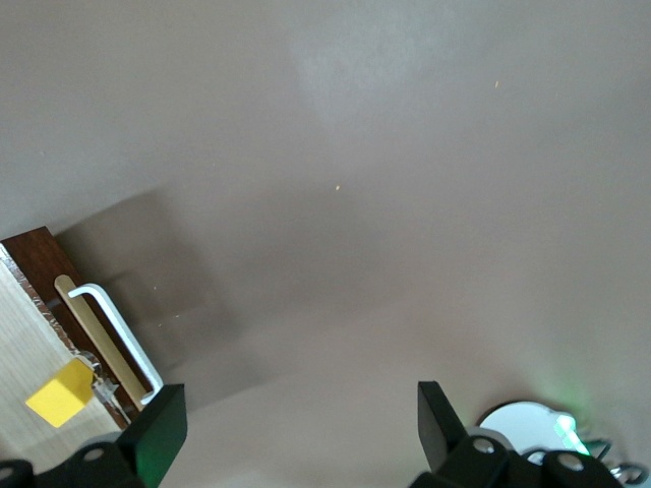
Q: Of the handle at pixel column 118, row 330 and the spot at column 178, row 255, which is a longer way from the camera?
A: Probably the spot at column 178, row 255.
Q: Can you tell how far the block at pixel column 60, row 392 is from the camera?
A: The camera is 45.5 cm from the block at pixel column 60, row 392.
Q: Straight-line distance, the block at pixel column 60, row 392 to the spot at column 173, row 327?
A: 18.2 cm or so.
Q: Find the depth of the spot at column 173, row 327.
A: Around 61.9 cm.
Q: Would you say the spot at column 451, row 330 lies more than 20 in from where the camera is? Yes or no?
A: Yes.
